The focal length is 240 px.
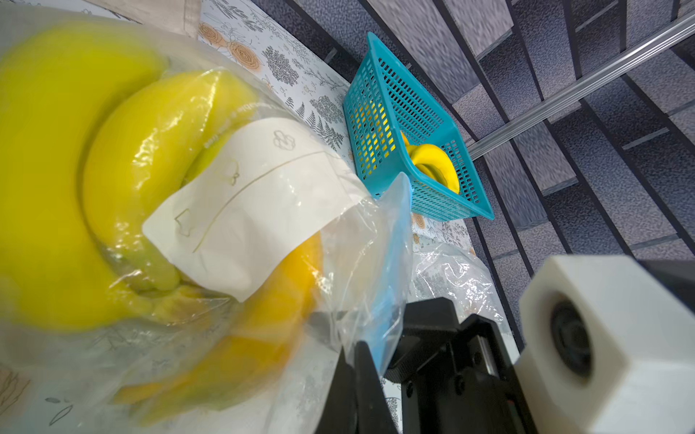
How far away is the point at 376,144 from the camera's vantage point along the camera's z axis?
35.1cm

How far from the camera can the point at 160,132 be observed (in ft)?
0.352

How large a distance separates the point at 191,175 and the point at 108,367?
10.7 cm

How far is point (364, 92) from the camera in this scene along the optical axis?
386 millimetres

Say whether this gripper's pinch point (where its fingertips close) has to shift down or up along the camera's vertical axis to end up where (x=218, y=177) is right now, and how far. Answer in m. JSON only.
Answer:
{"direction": "up", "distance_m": 0.067}

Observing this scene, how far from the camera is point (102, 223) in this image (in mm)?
102

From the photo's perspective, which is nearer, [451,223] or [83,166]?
[83,166]

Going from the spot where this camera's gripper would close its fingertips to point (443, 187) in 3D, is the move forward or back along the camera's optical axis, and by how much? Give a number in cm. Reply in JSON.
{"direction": "forward", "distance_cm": 25.0}

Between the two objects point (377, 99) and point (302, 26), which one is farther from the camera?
point (302, 26)

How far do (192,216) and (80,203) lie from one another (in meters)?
0.040

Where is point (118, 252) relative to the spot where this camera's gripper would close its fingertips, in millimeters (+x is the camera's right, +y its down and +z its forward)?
(-101, -35, 11)

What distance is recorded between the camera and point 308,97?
15.12 inches

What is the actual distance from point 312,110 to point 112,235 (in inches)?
12.54

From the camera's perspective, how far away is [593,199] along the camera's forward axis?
58.5cm

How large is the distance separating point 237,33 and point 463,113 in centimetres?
59.8

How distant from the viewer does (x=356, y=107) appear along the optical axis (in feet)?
1.324

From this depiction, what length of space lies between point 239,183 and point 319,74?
0.392m

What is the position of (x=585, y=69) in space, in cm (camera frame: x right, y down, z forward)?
(59.8, -34.8, 62.1)

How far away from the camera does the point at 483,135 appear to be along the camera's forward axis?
77.9 cm

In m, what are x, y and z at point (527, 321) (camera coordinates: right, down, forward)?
(0.065, 0.037, 0.090)

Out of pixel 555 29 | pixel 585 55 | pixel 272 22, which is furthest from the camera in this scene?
pixel 585 55

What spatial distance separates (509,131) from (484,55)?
0.279m

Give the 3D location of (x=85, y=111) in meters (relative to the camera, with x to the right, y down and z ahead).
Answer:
(-0.112, -0.041, 0.103)

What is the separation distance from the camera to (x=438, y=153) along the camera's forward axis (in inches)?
17.70

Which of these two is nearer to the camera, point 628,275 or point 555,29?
point 628,275

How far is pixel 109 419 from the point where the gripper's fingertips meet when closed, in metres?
0.137

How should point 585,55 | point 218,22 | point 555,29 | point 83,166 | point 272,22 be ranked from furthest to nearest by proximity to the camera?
point 585,55 > point 555,29 > point 272,22 > point 218,22 > point 83,166
